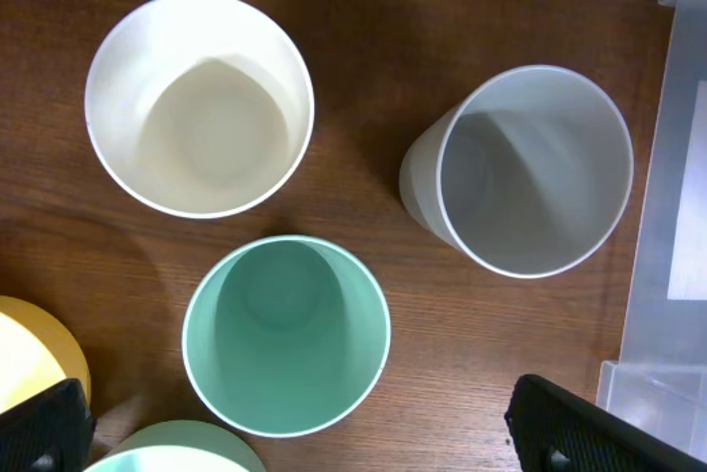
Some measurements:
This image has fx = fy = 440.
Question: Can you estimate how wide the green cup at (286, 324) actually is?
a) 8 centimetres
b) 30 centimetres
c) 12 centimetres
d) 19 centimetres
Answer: a

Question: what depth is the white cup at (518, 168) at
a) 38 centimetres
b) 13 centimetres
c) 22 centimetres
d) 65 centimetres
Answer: c

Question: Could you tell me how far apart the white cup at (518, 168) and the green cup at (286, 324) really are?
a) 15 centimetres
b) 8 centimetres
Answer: a

